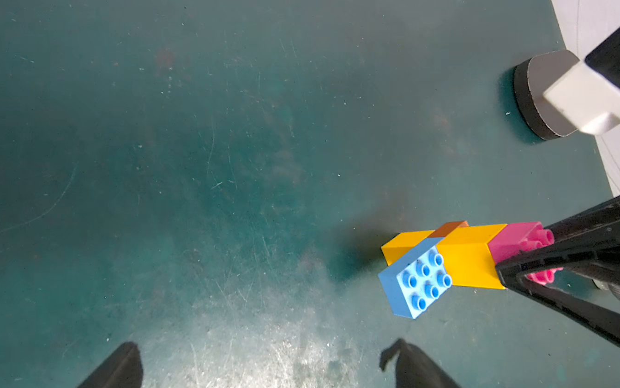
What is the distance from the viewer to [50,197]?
0.542ft

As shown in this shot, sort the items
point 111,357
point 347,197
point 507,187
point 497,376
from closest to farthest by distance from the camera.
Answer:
point 111,357 < point 347,197 < point 497,376 < point 507,187

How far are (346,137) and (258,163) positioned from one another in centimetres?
9.7

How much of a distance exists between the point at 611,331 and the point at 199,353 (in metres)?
0.23

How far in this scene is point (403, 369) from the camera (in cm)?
9.7

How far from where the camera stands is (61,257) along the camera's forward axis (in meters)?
0.16

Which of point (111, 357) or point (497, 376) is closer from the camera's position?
point (111, 357)

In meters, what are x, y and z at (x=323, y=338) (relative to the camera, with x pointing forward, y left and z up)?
(0.249, -0.008, -0.106)

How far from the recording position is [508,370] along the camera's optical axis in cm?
36.4

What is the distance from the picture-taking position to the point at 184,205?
0.21m

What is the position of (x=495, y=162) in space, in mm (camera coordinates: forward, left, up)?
(424, -227, 37)

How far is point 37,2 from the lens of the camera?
0.18 meters

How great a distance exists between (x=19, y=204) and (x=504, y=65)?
578 mm

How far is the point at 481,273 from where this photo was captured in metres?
0.23

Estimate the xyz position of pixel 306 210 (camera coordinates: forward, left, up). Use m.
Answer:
(0.261, 0.005, -0.012)

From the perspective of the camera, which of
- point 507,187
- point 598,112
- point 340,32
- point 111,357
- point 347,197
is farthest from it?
point 507,187

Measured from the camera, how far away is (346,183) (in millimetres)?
290

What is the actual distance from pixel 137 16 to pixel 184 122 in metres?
0.08

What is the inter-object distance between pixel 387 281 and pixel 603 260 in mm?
112

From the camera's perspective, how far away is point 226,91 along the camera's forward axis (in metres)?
0.24

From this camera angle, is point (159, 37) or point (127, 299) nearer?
point (127, 299)

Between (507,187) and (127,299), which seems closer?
(127,299)

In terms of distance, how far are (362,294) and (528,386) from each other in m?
0.24
